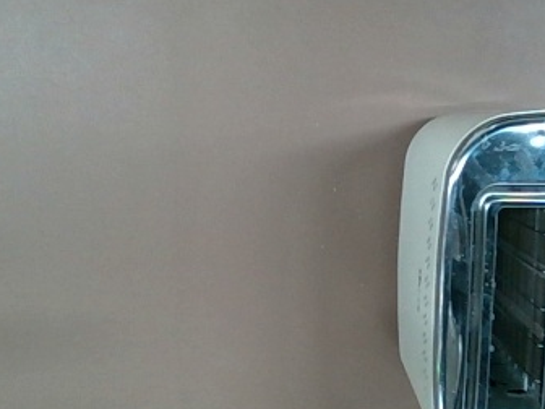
the surface at (351, 185) depth value (inches):
21.8
closer one (the surface at (380, 400), the surface at (464, 146)):
surface at (464, 146)
the surface at (503, 59) observed depth (inches):
20.9
viewer distance to the surface at (255, 187) (inches):
21.9
the surface at (226, 228) camera depth (inches):
22.2
the surface at (197, 377) depth estimate (inches):
23.1
d(the surface at (255, 187), the surface at (197, 377)) (inches):
7.3
